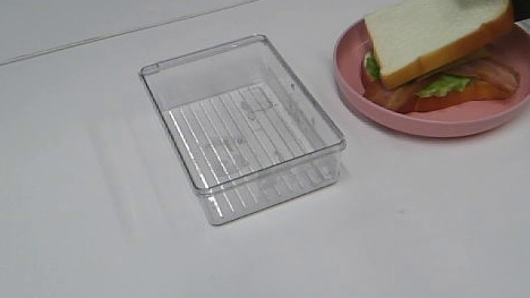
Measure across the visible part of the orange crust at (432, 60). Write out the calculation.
Real size ≈ 13.1 cm
Endpoints: (387, 87), (513, 14)
Size in pixels = √((513 - 387)² + (87 - 14)²) = 146 px
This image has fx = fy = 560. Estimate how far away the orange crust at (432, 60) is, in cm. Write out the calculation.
Distance from the camera = focal length · real size / size in pixels = 560 · 13.1 / 146 = 50.2 cm
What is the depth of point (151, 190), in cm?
49.9
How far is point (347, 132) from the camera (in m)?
0.543
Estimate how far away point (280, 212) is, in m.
0.476
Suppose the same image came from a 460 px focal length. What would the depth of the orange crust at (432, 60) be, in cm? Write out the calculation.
Distance from the camera = focal length · real size / size in pixels = 460 · 13.1 / 146 = 41.3 cm
